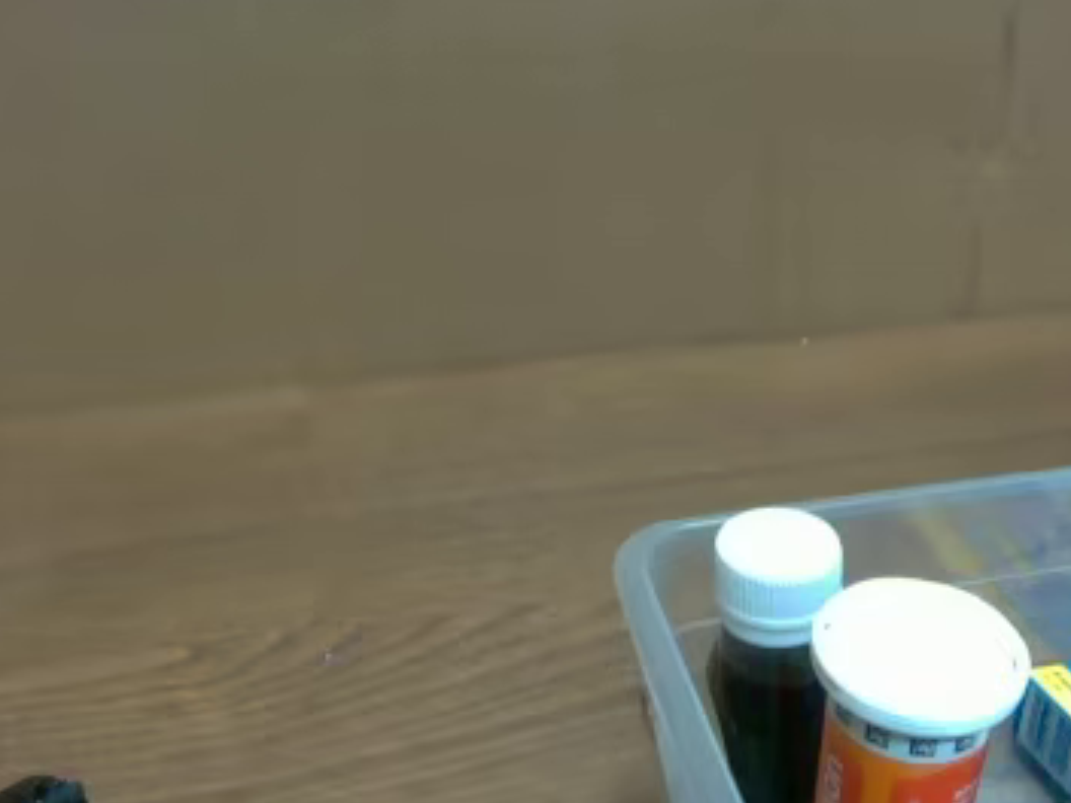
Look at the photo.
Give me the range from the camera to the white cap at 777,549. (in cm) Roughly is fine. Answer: The depth is 23 centimeters.
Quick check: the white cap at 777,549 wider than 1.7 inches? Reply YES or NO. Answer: NO
